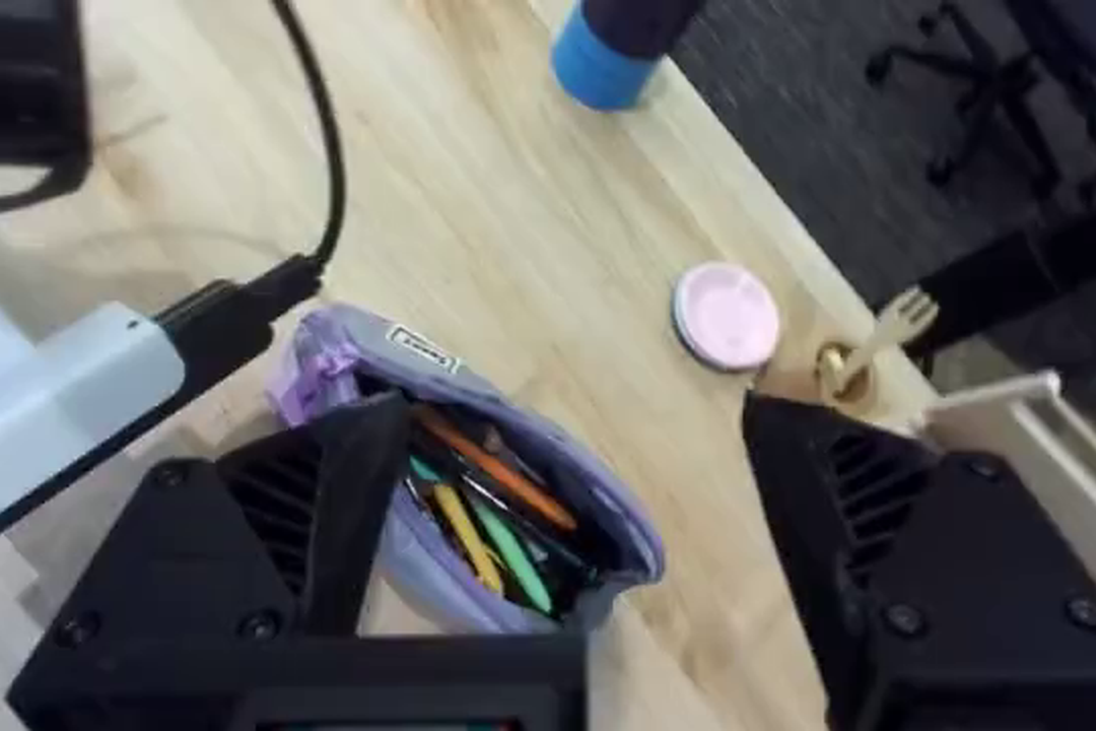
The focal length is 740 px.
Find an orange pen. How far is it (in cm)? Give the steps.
Position in the image: (538, 500)
Endpoints: (415, 408), (574, 527)
Apparent size = √((574 − 415)² + (527 − 408)²) = 199 px
Actual size ≈ 10.9 cm
Distance from the camera = focal length × actual size ÷ apparent size = 740 × 10.9 ÷ 199 = 40.5 cm
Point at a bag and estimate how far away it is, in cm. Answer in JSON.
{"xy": [354, 354], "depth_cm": 32.9}
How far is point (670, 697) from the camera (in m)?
0.424
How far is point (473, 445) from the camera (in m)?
0.390
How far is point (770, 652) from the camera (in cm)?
45.6
